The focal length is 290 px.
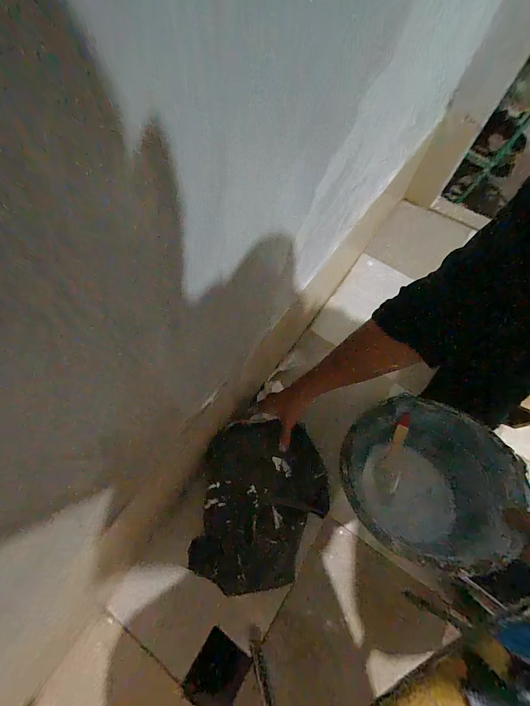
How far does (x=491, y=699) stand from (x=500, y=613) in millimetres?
76

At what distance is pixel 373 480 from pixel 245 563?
29.0cm

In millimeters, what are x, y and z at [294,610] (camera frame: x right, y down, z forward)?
(63, 559, 624)

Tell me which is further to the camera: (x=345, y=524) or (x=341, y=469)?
(x=345, y=524)

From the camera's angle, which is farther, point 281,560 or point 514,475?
point 281,560

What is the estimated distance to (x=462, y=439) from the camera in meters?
0.494

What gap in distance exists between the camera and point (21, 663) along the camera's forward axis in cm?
53.8

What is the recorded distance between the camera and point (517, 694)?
0.882ft

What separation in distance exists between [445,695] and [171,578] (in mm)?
496

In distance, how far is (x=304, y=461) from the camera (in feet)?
1.933

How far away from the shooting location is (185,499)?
23.53 inches

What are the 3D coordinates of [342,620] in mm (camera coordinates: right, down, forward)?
(169, 580, 624)

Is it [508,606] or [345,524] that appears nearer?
[508,606]

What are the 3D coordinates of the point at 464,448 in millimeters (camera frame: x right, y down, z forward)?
(342, 164, 493)

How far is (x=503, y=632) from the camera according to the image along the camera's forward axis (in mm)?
300

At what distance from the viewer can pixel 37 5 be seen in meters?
0.228

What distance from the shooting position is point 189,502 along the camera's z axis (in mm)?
596

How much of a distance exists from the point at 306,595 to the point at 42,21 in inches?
37.92

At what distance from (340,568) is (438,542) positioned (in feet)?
0.870

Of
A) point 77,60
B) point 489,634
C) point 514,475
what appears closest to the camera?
point 77,60

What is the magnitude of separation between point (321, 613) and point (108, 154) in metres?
0.907

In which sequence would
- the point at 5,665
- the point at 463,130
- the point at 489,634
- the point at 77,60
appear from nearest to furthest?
the point at 77,60, the point at 489,634, the point at 5,665, the point at 463,130

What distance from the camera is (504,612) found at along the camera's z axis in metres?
0.314
